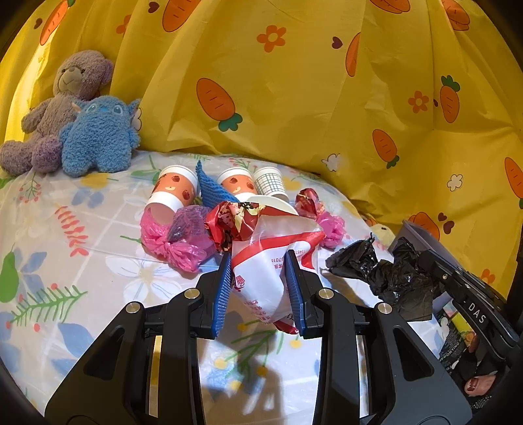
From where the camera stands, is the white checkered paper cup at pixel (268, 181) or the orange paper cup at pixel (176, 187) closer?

The orange paper cup.

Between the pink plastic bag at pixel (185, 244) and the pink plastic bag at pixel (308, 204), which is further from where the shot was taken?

The pink plastic bag at pixel (308, 204).

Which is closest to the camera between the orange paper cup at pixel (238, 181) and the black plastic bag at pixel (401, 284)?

The black plastic bag.

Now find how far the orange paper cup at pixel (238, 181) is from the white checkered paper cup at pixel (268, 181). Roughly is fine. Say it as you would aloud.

Seven centimetres.

